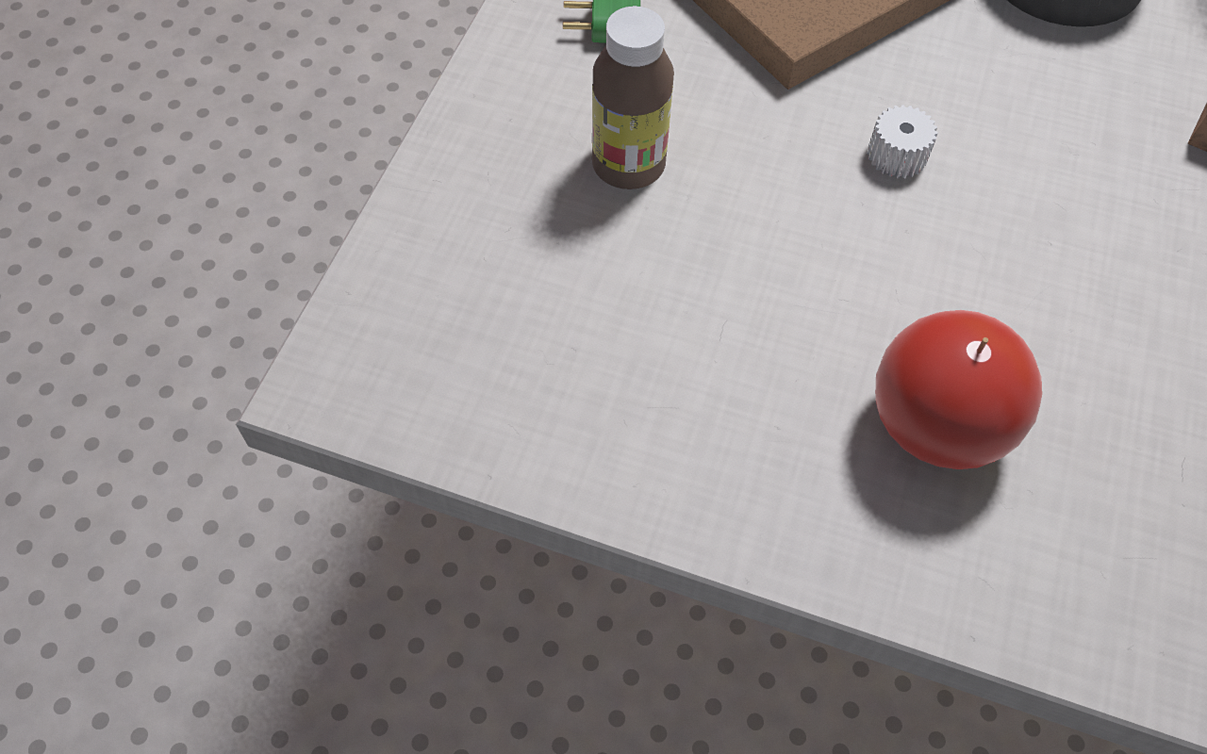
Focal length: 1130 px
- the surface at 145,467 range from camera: 54.9 in
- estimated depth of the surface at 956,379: 20.5 in
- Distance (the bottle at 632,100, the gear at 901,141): 6.5 in
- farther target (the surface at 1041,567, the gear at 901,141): the gear at 901,141
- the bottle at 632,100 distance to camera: 23.6 in
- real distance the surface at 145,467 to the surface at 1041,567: 45.1 in
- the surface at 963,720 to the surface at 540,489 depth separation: 27.1 in
